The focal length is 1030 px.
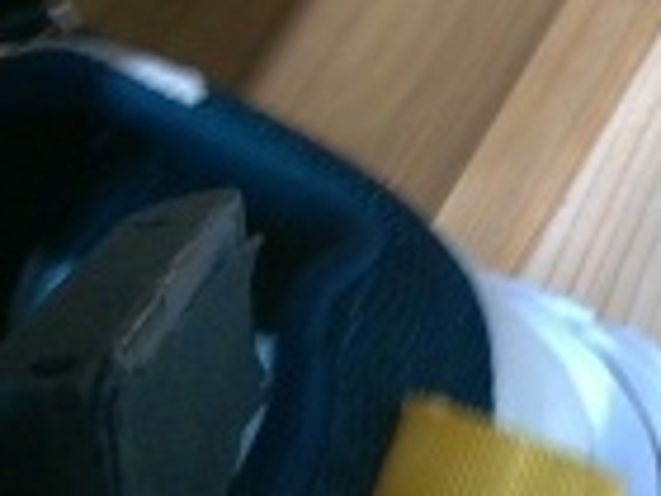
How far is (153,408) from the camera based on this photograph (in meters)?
0.081

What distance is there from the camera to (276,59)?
249 millimetres

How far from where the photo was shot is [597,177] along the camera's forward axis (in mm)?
219

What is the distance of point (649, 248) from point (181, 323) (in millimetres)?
148

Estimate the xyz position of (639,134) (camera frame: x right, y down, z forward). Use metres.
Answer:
(0.068, -0.025, 0.219)

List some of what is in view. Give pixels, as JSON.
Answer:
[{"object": "shoe", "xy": [389, 375]}]

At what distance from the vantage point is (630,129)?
220 millimetres

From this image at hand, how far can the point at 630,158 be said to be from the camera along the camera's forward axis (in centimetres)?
21.8

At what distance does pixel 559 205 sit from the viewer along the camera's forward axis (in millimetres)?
219

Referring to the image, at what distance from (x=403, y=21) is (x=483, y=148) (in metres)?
0.038

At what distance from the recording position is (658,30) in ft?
0.730

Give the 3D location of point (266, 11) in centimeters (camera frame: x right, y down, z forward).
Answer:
(-1.4, -5.6, 25.3)

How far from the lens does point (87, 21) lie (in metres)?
0.268
